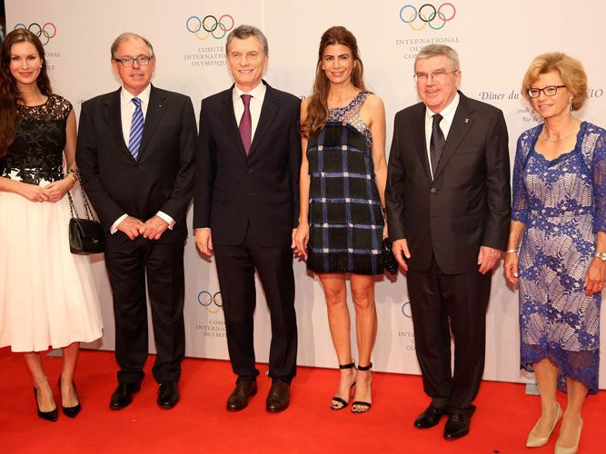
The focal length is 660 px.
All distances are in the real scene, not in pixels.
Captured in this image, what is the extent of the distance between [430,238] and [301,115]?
1007mm

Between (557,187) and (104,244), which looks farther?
(104,244)

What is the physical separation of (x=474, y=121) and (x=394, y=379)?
6.14ft

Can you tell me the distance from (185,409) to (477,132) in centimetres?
228

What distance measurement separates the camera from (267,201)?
3662 millimetres

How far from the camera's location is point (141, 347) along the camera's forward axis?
404 centimetres

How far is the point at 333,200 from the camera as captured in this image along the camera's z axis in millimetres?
3576

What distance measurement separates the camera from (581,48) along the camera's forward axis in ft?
12.3

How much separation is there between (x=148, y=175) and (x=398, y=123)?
1.42 meters

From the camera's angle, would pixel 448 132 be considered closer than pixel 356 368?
Yes

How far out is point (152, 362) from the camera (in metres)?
4.67

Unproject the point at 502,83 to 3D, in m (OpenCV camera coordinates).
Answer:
(1.19, -0.86, 3.93)

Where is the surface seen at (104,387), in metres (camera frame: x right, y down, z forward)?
(-1.28, 1.03, 4.24)

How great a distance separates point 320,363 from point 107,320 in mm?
1642

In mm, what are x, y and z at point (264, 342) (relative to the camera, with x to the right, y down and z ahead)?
(-267, 810, 4613)

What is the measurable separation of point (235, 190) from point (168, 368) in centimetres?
119

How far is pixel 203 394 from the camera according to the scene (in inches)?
162

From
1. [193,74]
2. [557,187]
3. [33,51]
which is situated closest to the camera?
[557,187]

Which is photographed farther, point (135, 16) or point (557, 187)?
point (135, 16)

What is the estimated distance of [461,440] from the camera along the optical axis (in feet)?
11.2

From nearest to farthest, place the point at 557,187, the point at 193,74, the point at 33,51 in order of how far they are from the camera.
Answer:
1. the point at 557,187
2. the point at 33,51
3. the point at 193,74

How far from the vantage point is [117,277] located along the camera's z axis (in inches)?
152

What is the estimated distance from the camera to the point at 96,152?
3819 millimetres
